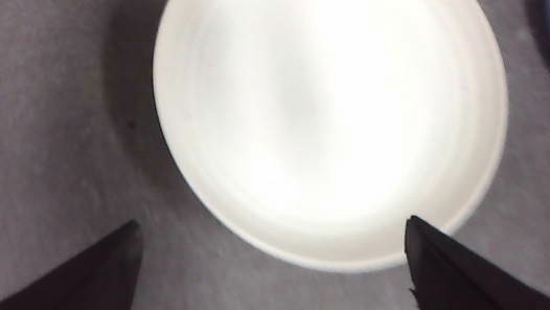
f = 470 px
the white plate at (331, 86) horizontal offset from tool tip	Right: 3.3 centimeters
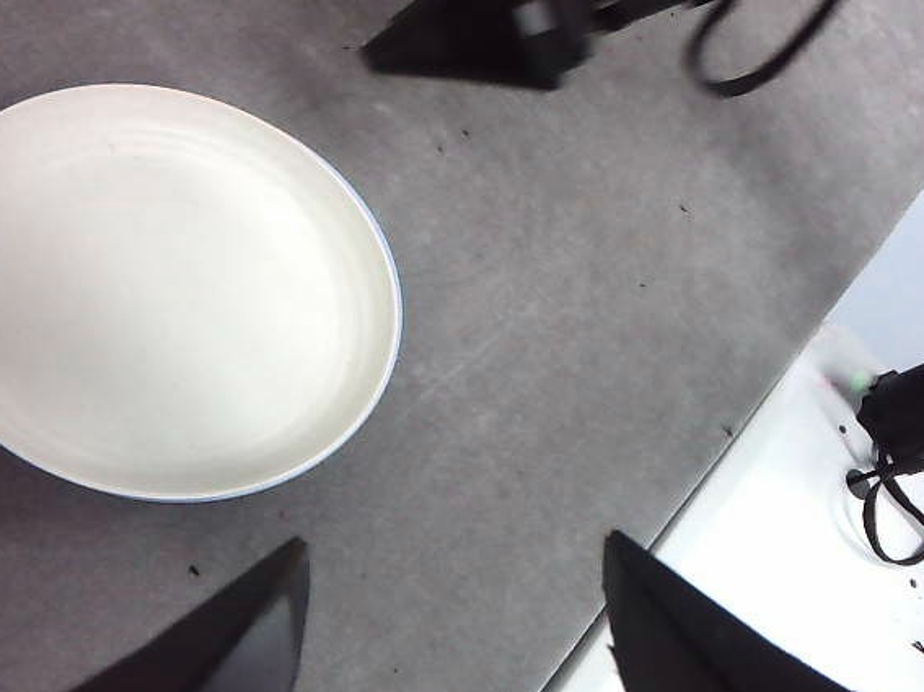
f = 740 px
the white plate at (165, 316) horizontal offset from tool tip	Left: 13.4 centimeters
